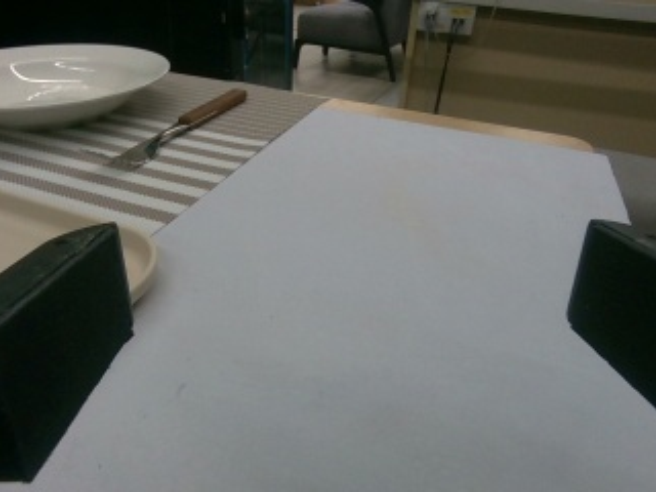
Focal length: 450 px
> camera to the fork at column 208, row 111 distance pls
around 395 mm
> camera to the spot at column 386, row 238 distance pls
around 253 mm
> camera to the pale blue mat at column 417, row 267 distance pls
around 231 mm
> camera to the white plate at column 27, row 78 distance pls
around 428 mm
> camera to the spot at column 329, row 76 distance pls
around 3284 mm
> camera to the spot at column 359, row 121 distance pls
around 417 mm
